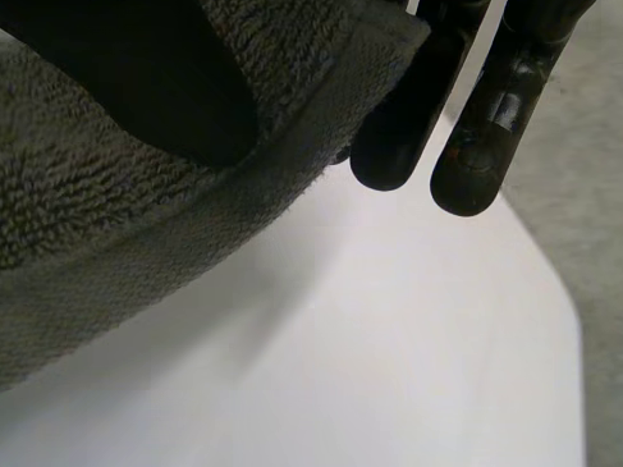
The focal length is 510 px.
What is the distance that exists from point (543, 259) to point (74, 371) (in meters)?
0.532

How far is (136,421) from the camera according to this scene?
15.5 centimetres

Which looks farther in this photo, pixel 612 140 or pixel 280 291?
pixel 612 140

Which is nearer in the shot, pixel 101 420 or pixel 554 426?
pixel 101 420

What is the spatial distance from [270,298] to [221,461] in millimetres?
68

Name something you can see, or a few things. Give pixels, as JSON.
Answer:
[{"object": "towel", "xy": [46, 232]}]

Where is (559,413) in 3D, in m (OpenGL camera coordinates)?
(0.194, -0.141, -0.401)

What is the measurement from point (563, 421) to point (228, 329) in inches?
12.91

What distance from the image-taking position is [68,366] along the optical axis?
148 mm

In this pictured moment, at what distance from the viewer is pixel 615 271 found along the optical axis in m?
0.556

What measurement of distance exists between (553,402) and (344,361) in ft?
0.832

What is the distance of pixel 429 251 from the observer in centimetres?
35.0

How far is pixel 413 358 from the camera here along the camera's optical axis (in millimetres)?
276

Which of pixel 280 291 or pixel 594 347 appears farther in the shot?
pixel 594 347

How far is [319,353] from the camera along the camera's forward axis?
224mm

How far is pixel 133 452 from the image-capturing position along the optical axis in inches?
5.94

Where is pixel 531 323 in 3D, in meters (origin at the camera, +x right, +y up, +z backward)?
(0.191, -0.078, -0.443)

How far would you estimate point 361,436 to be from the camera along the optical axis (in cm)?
22.2
